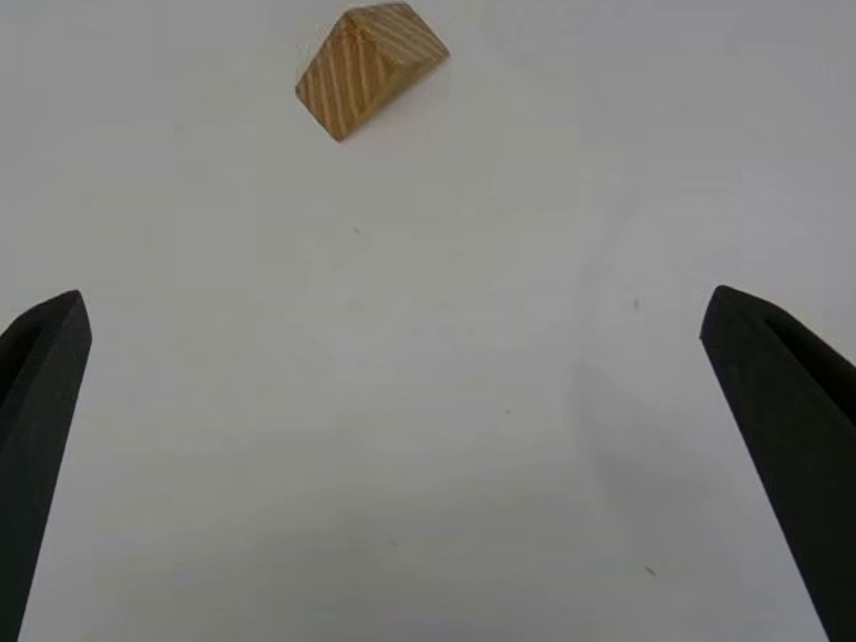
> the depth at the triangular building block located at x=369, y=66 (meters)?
0.249 m
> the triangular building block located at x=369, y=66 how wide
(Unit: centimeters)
2.9 cm
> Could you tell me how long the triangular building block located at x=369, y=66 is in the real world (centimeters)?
4.7 cm
